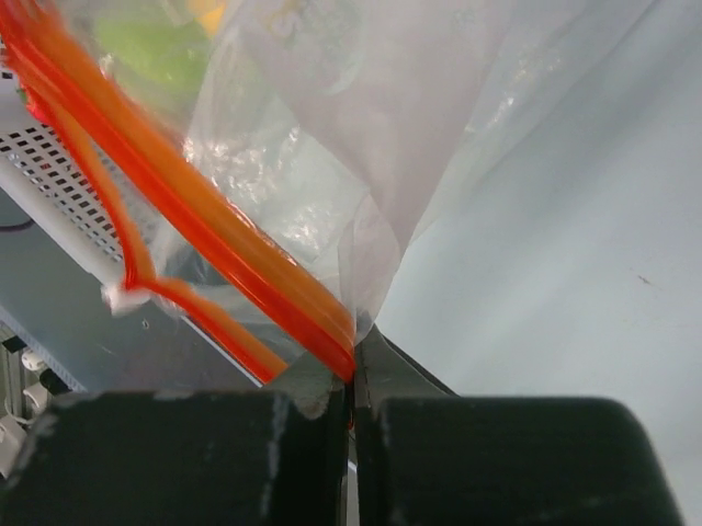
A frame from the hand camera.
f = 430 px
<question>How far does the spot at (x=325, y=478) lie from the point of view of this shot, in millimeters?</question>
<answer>Estimated at 62 mm.</answer>
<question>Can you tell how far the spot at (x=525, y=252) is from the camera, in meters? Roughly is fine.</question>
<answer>Somewhere near 0.29 m.</answer>
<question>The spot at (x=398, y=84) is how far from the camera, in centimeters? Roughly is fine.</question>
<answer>The depth is 28 cm.</answer>
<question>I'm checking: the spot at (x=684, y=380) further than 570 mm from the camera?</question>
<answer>no</answer>
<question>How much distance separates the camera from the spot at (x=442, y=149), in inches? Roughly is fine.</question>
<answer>The depth is 11 in.</answer>
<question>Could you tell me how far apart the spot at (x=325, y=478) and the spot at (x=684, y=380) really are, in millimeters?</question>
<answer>The distance is about 303 mm.</answer>
